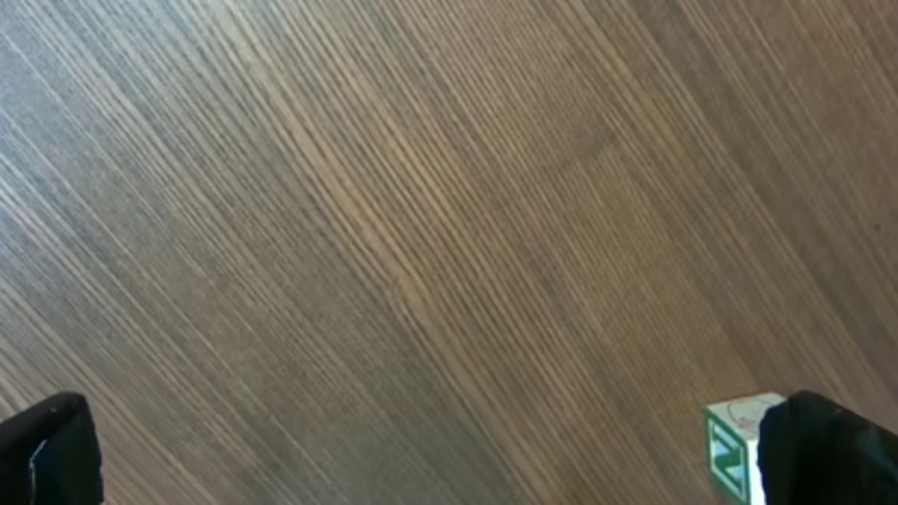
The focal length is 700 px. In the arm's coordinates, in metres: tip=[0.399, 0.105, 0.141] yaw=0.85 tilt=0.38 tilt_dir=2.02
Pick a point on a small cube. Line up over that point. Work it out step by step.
Small cube: pixel (730, 417)
Where the gripper would land: (374, 231)
Offset right in the picture ≈ 0.133 m
Offset up in the picture ≈ -0.072 m
Picture right, in the arm's axes = (cos(yaw), sin(yaw)) = (cos(0.85), sin(0.85)) = (0.660, 0.751)
Picture up, in the arm's axes = (-sin(yaw), cos(yaw)) = (-0.751, 0.660)
Move = offset right · picture right + offset up · picture up = 0.133 · (0.660, 0.751) + (-0.072) · (-0.751, 0.660) = (0.142, 0.052) m
Goal = tip + move = (0.399, 0.105) + (0.142, 0.052) = (0.541, 0.157) m
Distance to move = √(0.142² + 0.052²) = 0.151 m
Lined up already (within 0.02 m)? 0.151 ≥ 0.02, so no
